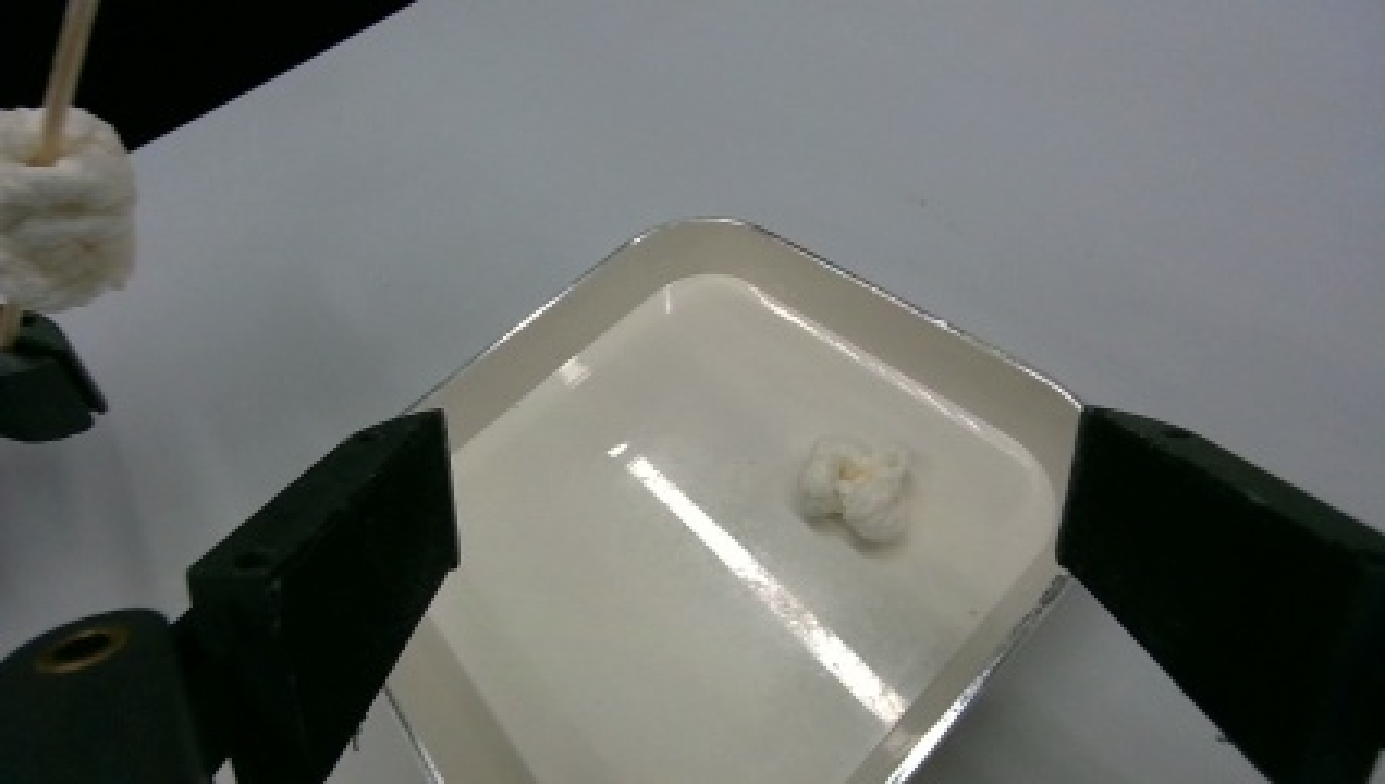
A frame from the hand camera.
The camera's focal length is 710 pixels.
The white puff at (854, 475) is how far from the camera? 16.2 cm
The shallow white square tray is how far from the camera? 15.9 cm
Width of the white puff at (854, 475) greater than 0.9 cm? yes
